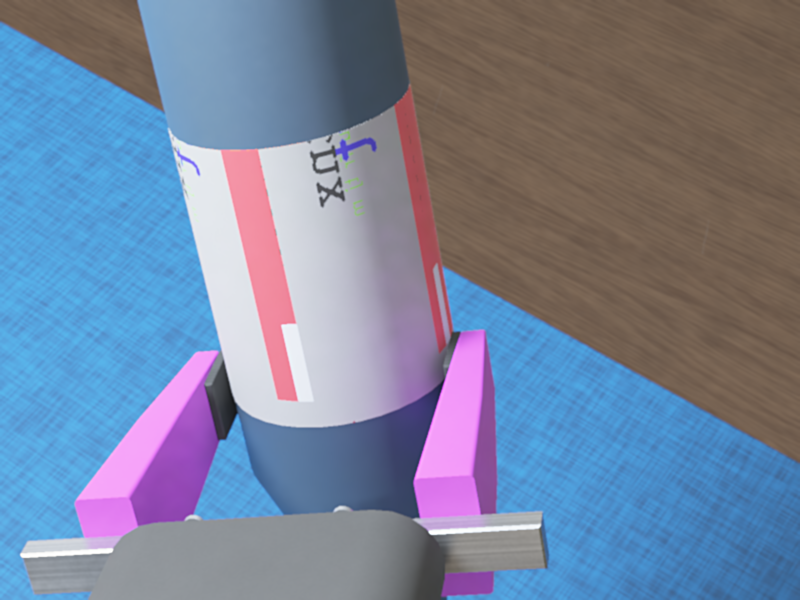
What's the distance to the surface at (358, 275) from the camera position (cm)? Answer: It's roughly 42.5 centimetres from the lens.
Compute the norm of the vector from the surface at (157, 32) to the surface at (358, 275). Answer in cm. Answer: approx 7.4 centimetres
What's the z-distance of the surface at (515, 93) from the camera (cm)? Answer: It's 187.5 centimetres away.
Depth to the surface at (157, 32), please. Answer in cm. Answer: 40.9 centimetres from the camera.
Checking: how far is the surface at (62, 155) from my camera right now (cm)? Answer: Its depth is about 76.6 centimetres.
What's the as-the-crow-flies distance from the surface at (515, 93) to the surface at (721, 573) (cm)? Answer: I'd say 126.7 centimetres.
